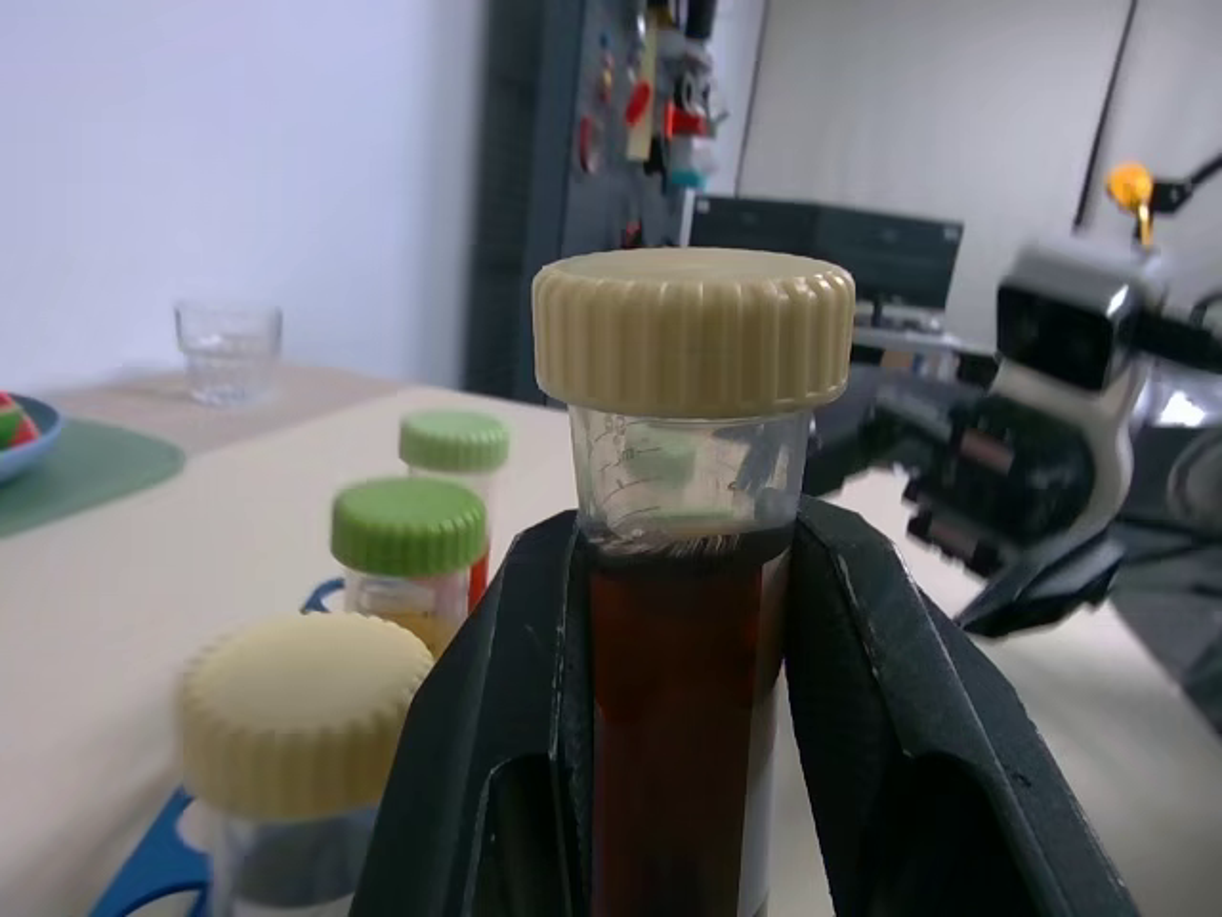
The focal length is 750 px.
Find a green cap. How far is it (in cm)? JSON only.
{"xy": [396, 526], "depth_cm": 17.1}
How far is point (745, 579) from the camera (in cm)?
8.0
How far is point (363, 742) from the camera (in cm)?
10.4
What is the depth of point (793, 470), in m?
0.081
